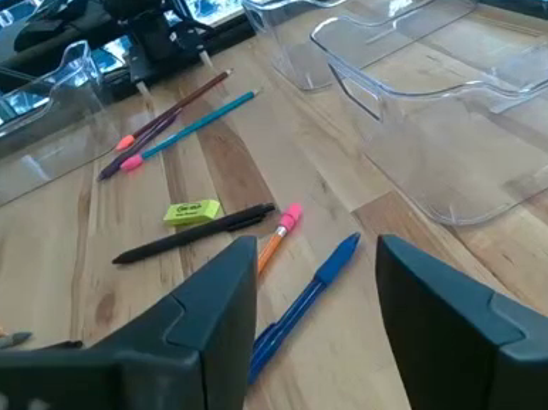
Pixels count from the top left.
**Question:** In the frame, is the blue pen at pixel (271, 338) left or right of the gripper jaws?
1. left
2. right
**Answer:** 1. left

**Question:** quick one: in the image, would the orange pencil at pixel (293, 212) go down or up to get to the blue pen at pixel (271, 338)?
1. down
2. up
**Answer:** 1. down

